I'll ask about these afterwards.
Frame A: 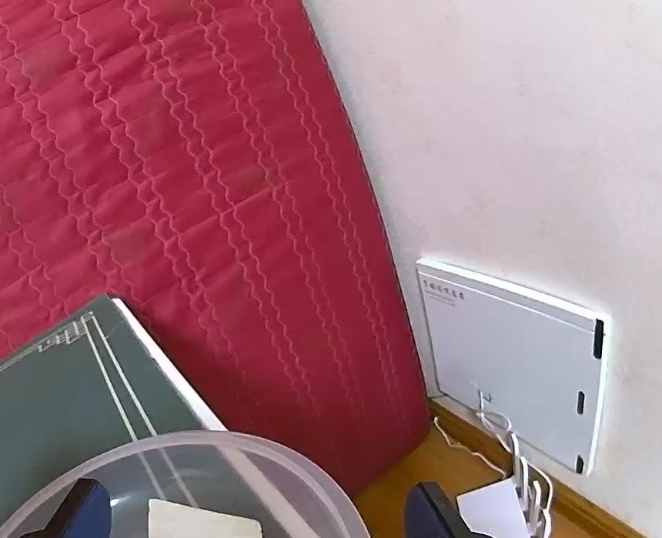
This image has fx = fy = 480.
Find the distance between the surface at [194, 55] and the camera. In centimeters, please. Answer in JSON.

{"answer_cm": 67}

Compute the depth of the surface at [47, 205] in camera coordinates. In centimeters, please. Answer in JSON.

{"answer_cm": 58}

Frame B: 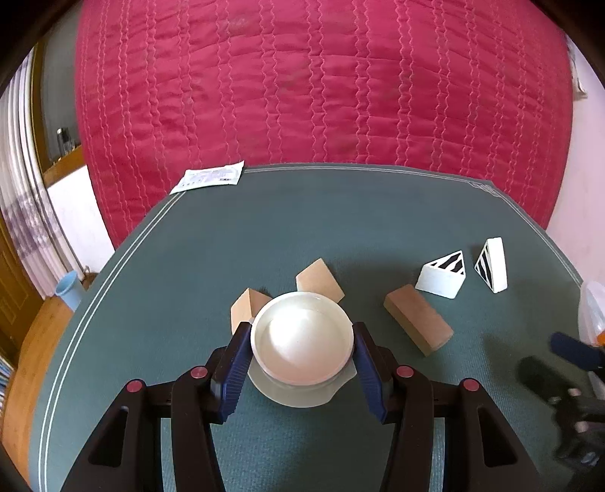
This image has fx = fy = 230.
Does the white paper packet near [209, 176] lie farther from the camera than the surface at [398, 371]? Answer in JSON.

{"answer": true}

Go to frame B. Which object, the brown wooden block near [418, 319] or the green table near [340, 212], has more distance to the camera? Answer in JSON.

{"answer": "green table"}

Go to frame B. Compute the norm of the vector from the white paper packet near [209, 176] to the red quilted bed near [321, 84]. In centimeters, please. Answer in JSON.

{"answer_cm": 31}

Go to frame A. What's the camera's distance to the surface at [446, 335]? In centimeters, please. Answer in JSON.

{"answer_cm": 94}

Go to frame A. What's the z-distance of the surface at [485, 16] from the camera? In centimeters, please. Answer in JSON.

{"answer_cm": 55}

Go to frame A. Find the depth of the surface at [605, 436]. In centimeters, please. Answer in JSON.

{"answer_cm": 68}

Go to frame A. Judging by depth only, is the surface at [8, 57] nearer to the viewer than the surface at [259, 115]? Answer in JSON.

{"answer": true}

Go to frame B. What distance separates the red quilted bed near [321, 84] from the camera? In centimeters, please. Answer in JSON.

{"answer_cm": 39}

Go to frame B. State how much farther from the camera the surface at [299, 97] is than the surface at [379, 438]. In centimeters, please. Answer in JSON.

{"answer_cm": 30}

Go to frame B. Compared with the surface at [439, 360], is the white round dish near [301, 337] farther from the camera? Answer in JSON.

{"answer": false}

